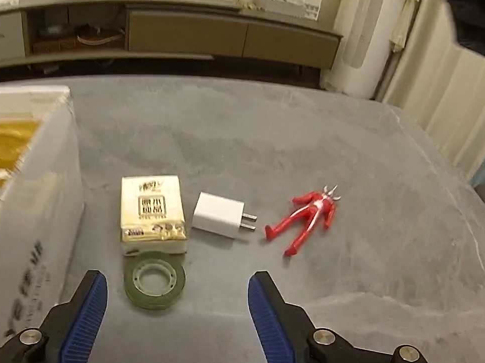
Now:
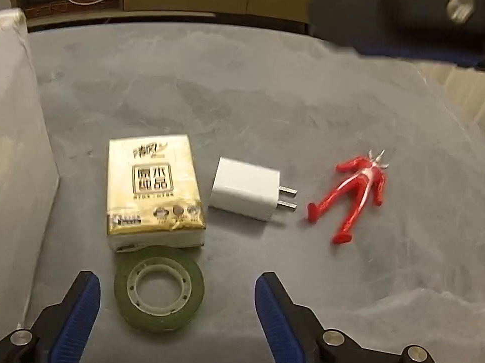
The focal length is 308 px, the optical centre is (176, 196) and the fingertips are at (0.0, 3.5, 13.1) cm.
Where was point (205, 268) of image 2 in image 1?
[187, 268]
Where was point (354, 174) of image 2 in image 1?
[307, 204]
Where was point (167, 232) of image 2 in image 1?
[161, 242]
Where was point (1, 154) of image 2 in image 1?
[50, 184]
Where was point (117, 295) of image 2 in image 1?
[125, 283]
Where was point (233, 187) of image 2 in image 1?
[209, 213]
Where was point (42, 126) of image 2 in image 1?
[77, 167]
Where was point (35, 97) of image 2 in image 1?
[75, 147]
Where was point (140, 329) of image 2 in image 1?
[140, 306]
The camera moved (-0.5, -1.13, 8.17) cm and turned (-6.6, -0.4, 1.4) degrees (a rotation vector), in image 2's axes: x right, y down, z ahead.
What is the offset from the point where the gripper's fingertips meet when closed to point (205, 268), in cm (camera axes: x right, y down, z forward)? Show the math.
In image 1: (187, 268)
Lens distortion: small
Corrected for the turn = (187, 268) rotated by (6.6, 0.4, -1.4) degrees = (190, 231)
Parallax in y = 231 - 268 = -37 px
Pixels from centre = 231 - 196 = 35 px
Depth = (focal length × move down - pixels from centre × move ahead) / parallax = (308 × (-1.13) - 35 × 8.17) / (-37) = (-348.04 - 285.95) / (-37) = -633.99 / (-37) = 17.1 cm
Right of the camera = (x - centre x) × depth / focal length = (205 - 176) × 17.1 / 308 = 1.6 cm
Down from the camera = (y - centre y) × depth / focal length = (268 - 196) × 17.1 / 308 = 4.0 cm
From the fingertips = (right, down, depth) - fingertips = (1.6, 4.0, 17.1) - (0.0, 3.5, 13.1) = (1.6, 0.5, 4.0) cm
Between the fingers? no
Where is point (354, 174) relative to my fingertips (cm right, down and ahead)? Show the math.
In image 1: (307, 204)
Lens distortion: too large to triangulate
Estimated depth ≈ 21.8 cm
Right of the camera ≈ 14.4 cm
Down from the camera ≈ -1.8 cm
From the fingertips = (right, down, depth) - fingertips = (14.4, -1.8, 21.8) - (0.0, 3.5, 13.1) = (14.4, -5.3, 8.7) cm
Between the fingers? no
